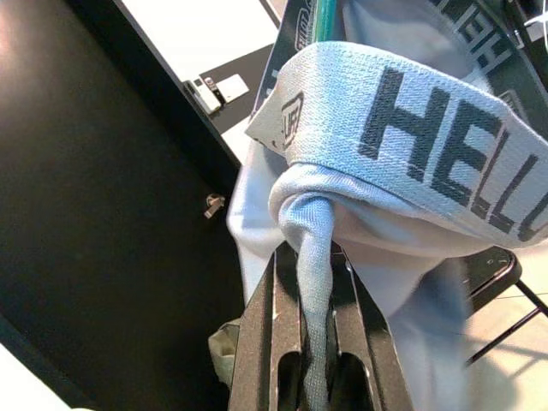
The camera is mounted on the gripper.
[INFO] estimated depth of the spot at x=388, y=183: 0.076 m
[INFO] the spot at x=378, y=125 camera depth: 0.078 m
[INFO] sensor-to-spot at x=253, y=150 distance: 0.157 m
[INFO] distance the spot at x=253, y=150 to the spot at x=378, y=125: 0.087 m
